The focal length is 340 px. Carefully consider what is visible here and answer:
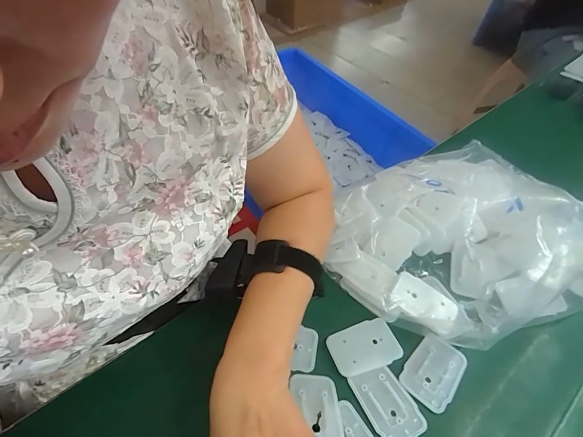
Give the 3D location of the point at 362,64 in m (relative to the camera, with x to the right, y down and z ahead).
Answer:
(0.395, -0.879, 2.002)

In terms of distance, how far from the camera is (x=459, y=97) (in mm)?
1815

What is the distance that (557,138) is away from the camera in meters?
0.668

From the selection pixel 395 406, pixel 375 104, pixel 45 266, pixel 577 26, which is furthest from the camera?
pixel 577 26

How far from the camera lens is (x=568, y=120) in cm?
66.3

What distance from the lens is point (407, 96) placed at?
6.152ft

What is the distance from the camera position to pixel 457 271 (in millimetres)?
420

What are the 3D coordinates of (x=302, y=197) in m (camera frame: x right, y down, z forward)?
(0.010, -0.021, 0.347)

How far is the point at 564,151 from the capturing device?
0.654m

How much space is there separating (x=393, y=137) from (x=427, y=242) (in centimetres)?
46.2

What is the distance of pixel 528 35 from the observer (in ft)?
4.117

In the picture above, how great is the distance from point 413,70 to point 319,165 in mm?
1883

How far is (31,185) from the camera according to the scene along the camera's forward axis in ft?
0.509

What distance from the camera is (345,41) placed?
2123 mm

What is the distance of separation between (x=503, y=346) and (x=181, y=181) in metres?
0.364

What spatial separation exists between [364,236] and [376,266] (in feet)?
0.121

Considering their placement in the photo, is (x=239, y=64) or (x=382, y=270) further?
(x=382, y=270)

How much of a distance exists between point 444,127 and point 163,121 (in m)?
1.800

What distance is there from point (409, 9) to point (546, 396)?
271.6cm

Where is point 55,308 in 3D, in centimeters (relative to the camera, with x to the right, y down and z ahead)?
(-14.5, 5.5, 19.8)

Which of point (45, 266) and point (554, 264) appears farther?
point (554, 264)

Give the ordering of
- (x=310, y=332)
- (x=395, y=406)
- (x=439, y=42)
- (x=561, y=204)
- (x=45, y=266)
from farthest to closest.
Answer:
(x=439, y=42) → (x=561, y=204) → (x=310, y=332) → (x=395, y=406) → (x=45, y=266)

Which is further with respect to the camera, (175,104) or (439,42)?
(439,42)
